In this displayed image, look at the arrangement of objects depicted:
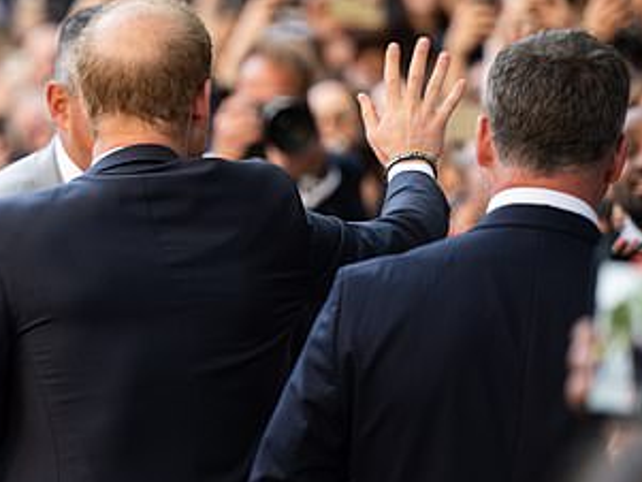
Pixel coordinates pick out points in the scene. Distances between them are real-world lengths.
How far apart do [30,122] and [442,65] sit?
45.8ft

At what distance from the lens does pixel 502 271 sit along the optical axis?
8.83 m

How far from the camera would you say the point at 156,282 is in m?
9.87

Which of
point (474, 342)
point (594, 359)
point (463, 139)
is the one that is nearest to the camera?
point (594, 359)

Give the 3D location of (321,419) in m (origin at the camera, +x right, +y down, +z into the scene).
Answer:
(0.00, 0.28, 8.88)

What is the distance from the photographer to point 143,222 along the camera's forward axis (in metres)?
9.95

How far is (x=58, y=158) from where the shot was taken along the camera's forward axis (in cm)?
1139

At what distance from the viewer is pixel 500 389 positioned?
28.7 ft

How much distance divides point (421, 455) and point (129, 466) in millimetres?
1137

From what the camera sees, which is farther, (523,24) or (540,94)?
(523,24)

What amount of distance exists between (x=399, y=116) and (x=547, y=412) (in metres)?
2.12

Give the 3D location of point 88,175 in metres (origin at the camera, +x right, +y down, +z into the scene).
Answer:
(-0.42, -0.12, 10.09)

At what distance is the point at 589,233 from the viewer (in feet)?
29.3

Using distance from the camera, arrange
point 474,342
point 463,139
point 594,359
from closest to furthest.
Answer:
1. point 594,359
2. point 474,342
3. point 463,139

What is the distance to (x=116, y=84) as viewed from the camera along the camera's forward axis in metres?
10.1

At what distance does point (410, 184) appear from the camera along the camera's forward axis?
10678 mm

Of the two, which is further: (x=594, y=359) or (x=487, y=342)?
(x=487, y=342)

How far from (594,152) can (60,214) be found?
1.34 metres

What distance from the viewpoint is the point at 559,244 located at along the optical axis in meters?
8.85

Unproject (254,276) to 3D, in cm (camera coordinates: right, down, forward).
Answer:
(-12, 6, 1003)

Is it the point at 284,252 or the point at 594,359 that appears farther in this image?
the point at 284,252

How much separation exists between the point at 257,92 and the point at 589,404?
9.66m

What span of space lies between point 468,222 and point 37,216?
7391 mm
